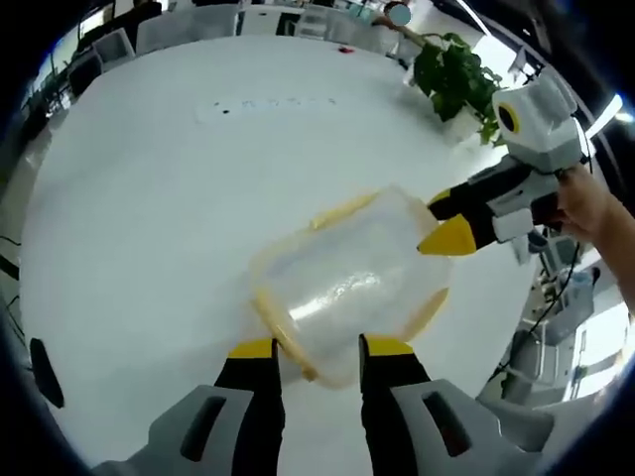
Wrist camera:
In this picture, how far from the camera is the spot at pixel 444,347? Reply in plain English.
The camera is separated from the spot at pixel 444,347 by 0.215 meters.
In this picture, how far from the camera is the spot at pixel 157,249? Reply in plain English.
The camera is separated from the spot at pixel 157,249 by 0.163 meters.
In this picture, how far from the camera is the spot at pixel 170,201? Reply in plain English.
The camera is separated from the spot at pixel 170,201 by 0.185 meters.
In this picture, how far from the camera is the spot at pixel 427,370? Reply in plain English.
The camera is separated from the spot at pixel 427,370 by 0.197 meters.
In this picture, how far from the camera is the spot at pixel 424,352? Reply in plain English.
The camera is separated from the spot at pixel 424,352 by 0.205 meters.
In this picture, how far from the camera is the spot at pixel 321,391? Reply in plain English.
The camera is separated from the spot at pixel 321,391 by 0.161 meters.
